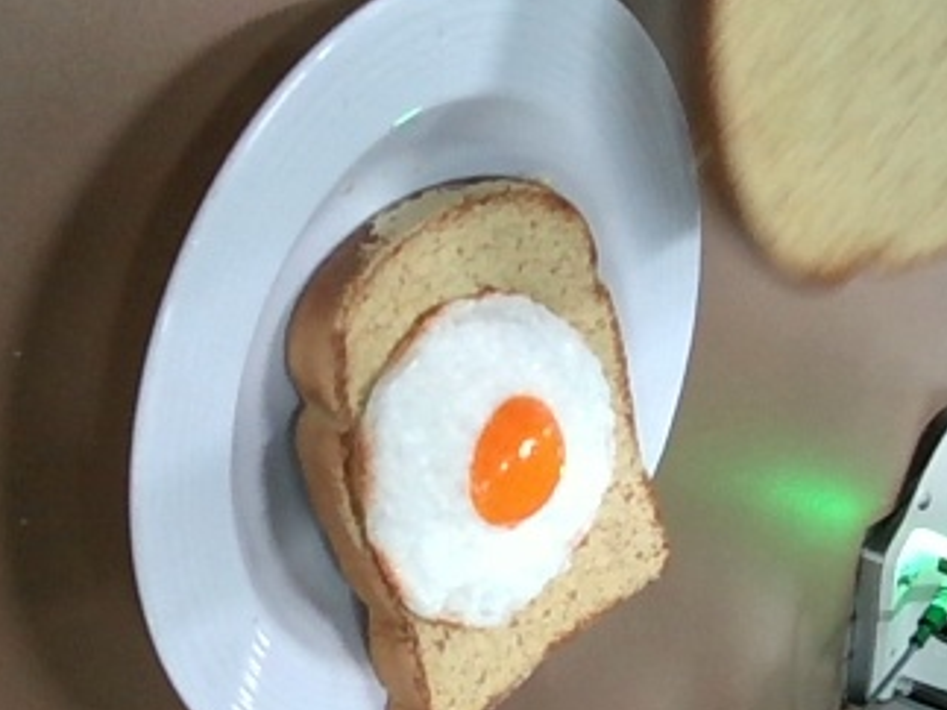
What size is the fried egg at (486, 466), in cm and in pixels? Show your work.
Actual span: about 9.1 cm
Endpoints: (486, 294), (486, 626)
Span in the image = 626 - 294 = 332 px
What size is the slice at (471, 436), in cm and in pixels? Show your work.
Actual span: about 14.0 cm
Endpoints: (400, 202), (540, 662)
Span in the image = sqrt((540 - 400)^2 + (662 - 202)^2) = 481 px
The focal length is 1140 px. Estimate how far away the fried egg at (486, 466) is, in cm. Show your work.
Distance from the camera = focal length * actual span / span in the image = 1140 * 9.1 / 332 = 31.2 cm
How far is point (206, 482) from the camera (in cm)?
24.6
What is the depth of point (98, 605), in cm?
27.6
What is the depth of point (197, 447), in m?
0.239
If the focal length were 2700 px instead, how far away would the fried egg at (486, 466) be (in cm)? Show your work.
Distance from the camera = focal length * actual span / span in the image = 2700 * 9.1 / 332 = 74.0 cm
